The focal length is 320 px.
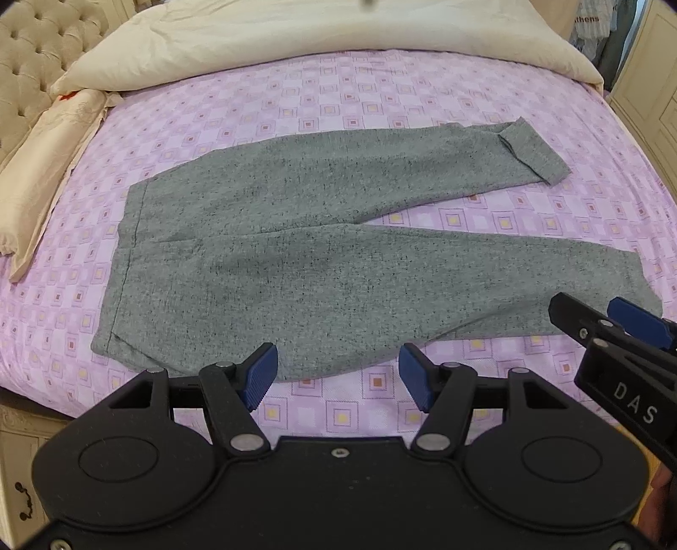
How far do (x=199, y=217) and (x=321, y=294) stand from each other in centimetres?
20.4

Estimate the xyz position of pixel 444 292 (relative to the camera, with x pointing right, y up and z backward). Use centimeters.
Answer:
(12.0, 0.1, -35.2)

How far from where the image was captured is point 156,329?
35.4 cm

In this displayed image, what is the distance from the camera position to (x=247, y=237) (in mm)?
370

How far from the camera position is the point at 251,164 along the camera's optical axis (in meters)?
0.442

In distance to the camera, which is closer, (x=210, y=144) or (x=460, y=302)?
(x=460, y=302)

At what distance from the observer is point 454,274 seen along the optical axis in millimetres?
359

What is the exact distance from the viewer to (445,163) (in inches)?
16.95

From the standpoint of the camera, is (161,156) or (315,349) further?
(161,156)

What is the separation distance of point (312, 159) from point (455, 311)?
0.281 m

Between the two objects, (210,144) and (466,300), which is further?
(210,144)

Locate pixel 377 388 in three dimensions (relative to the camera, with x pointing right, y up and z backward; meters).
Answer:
(0.042, -0.100, -0.328)

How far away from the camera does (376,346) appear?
33.2cm

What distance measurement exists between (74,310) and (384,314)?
46.8 cm

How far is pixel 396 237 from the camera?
0.377m

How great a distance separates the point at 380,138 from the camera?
1.514ft

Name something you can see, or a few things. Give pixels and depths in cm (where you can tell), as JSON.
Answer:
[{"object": "pillow", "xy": [47, 165]}, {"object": "purple patterned bedsheet", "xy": [339, 93], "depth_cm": 52.9}]

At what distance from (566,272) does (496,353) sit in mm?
160
